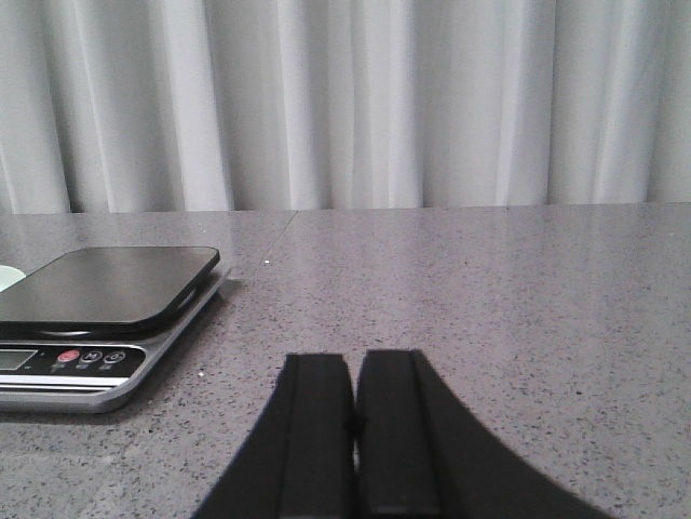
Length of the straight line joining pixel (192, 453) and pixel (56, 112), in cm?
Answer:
65.3 centimeters or so.
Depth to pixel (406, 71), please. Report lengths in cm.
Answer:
Roughly 67.5 centimeters.
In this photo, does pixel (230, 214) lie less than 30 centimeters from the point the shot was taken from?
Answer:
Nope
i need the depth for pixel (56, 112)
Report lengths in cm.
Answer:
I'd estimate 75.7 centimeters.
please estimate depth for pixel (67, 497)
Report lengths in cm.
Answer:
The depth is 24.9 centimeters.
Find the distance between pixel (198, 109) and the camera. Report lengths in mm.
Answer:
Approximately 717 millimeters.
